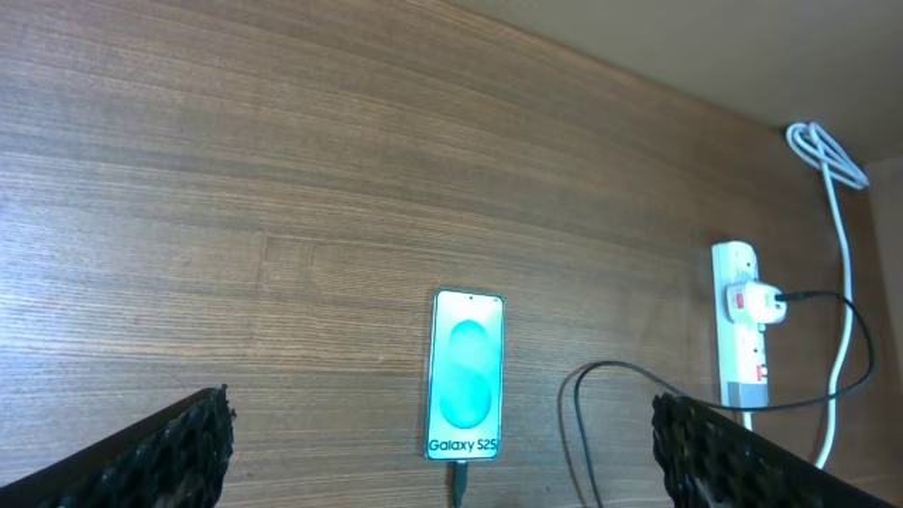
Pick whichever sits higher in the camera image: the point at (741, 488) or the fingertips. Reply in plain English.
The fingertips are higher in the camera image.

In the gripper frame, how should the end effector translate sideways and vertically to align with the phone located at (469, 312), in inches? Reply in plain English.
The sideways and vertical offset from the gripper's axis to the phone located at (469, 312) is 0.6 in right and 6.3 in down.

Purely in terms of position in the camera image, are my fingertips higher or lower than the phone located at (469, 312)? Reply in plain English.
In the camera image, the fingertips appear lower than the phone located at (469, 312).

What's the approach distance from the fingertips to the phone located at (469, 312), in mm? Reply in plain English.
The phone located at (469, 312) lies ahead of the gripper tips, along the gripper axis, by 284 mm.

